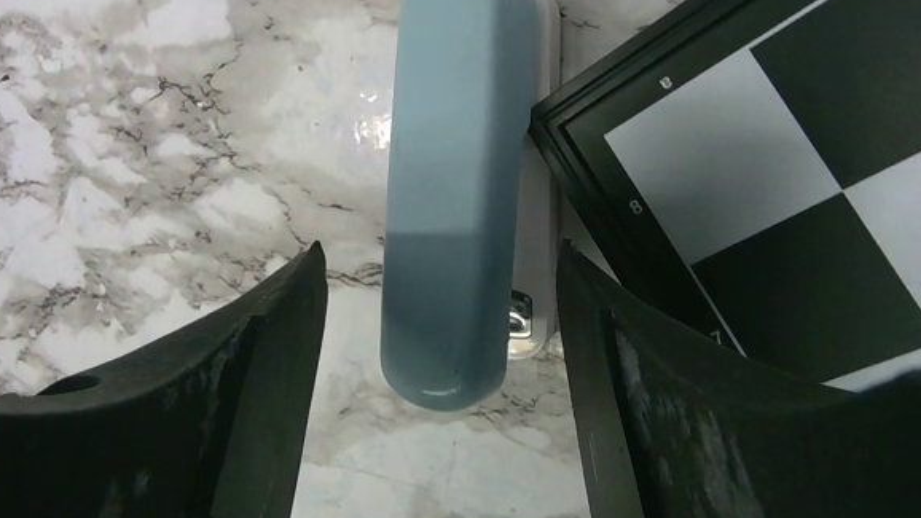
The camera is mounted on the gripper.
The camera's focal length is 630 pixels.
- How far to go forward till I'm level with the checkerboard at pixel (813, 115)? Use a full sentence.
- The approach-axis offset between the TCP and the checkerboard at pixel (813, 115) is 1 cm.
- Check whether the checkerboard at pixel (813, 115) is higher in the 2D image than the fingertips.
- Yes.
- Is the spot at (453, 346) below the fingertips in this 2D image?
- Yes.
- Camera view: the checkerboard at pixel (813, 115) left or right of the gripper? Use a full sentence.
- The side of the gripper that the checkerboard at pixel (813, 115) is on is the right.
